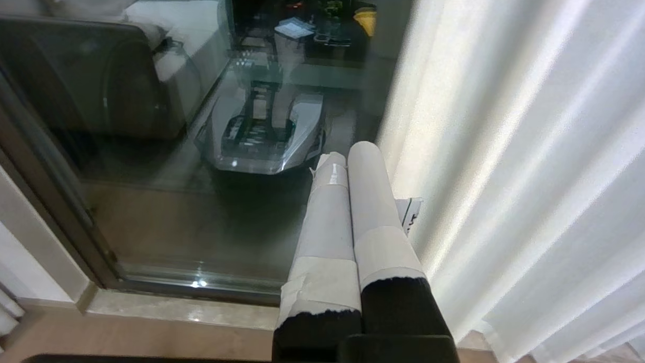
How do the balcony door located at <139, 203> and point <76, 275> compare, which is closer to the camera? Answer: balcony door located at <139, 203>
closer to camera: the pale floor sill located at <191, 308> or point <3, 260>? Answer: point <3, 260>
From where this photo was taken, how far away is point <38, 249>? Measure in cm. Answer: 97.4
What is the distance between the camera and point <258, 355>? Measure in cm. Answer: 111.6
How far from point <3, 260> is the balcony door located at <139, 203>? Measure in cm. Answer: 44.4
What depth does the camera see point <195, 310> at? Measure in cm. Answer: 121.3
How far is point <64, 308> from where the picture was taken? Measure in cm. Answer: 118.2
